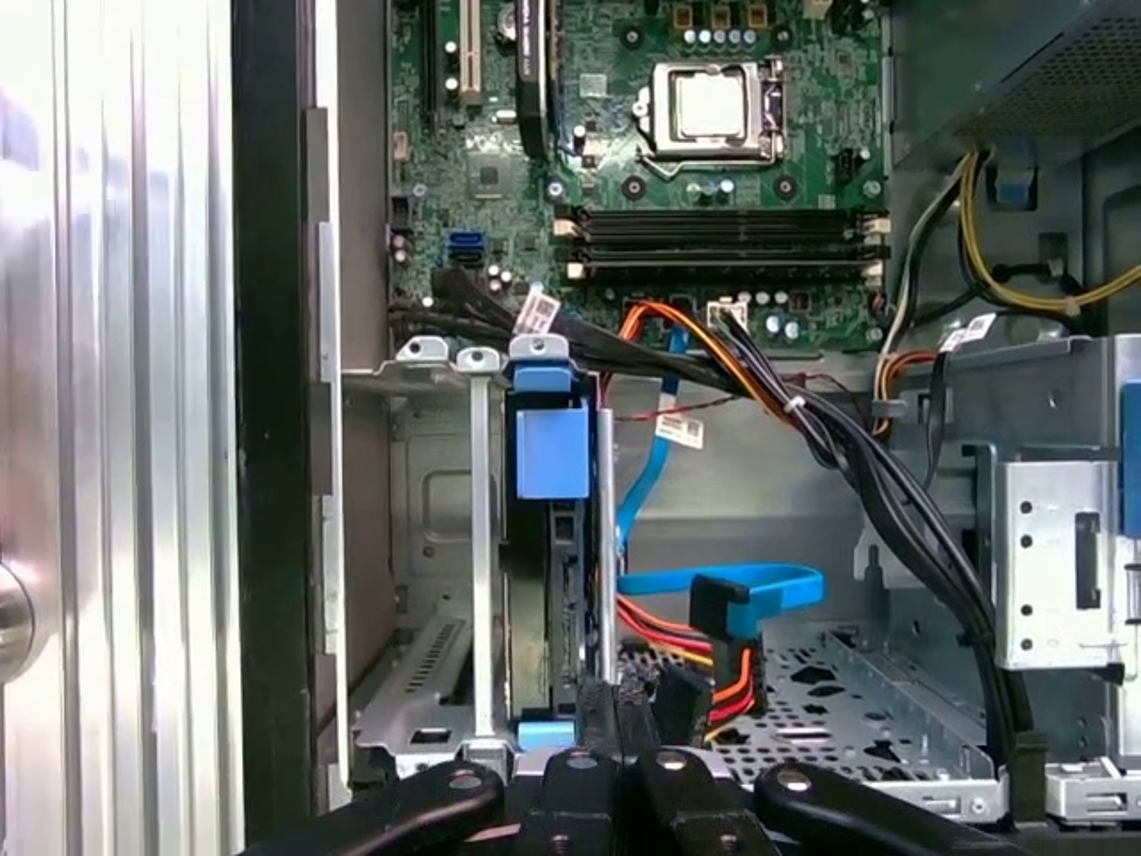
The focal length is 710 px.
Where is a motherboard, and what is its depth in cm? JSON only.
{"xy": [599, 152], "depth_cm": 34.5}
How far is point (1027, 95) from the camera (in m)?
0.278
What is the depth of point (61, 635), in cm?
36.6
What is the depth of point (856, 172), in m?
0.346
